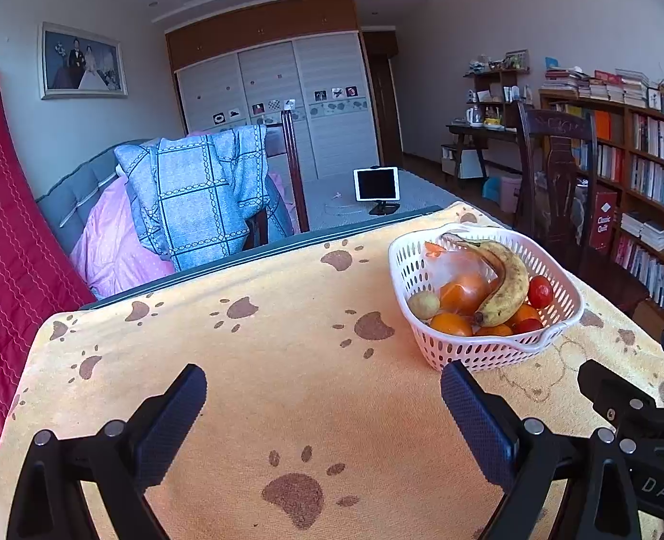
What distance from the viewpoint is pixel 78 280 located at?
79.7 cm

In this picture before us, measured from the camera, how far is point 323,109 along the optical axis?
3.302 meters

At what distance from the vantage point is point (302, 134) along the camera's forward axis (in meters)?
3.405

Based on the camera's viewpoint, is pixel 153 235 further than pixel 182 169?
Yes

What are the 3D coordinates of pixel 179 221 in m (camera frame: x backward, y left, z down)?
(-0.588, 0.336, -0.110)

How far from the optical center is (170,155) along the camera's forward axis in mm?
593

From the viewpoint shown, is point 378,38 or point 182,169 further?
point 378,38

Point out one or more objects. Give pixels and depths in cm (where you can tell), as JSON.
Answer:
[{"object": "white perforated basket", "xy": [561, 327], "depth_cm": 16.1}, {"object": "small yellow-green fruit", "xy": [423, 304], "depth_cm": 25.5}, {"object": "clear bag", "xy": [451, 267]}, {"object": "spotted banana", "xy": [509, 281], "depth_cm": 22.8}, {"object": "blue blanket", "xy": [201, 195], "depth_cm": 60.7}, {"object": "cloth-covered table", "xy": [230, 358], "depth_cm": 28.4}]

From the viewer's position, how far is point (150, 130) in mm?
2246

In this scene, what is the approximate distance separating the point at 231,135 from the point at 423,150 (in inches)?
159.64

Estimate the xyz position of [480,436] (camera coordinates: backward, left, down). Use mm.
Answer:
(-73, -47, 51)

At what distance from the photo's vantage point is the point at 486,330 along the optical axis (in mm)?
218

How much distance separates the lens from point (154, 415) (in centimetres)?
6.9

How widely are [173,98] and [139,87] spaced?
883mm

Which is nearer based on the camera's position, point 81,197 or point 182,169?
point 182,169

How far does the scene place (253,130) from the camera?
0.701 meters

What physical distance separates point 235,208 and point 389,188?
0.971 metres

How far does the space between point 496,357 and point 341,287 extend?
21.2 centimetres
